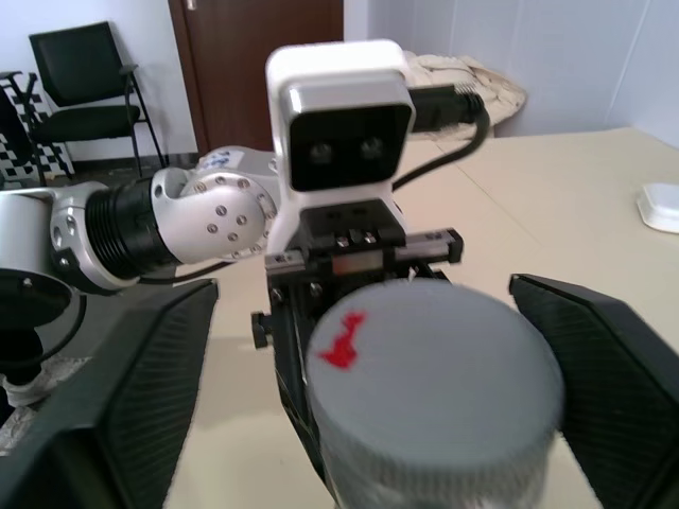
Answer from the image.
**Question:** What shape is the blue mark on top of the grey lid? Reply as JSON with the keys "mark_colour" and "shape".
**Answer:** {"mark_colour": "red, not blue", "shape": "an irregular smudge"}

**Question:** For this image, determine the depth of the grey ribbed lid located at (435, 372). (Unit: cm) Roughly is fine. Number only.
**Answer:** 8

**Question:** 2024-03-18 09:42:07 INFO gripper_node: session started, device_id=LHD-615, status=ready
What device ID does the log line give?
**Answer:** The device ID in the log line is LHD-615.

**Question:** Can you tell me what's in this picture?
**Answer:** A close-up container with a round lid sits between two dark gripper fingers, with another robot arm, a pale tabletop, a black chair and a brown door beyond.

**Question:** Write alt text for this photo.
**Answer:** A wrist camera view of black gripper fingers around a container with a grey lid, with a white and silver robot arm behind it.

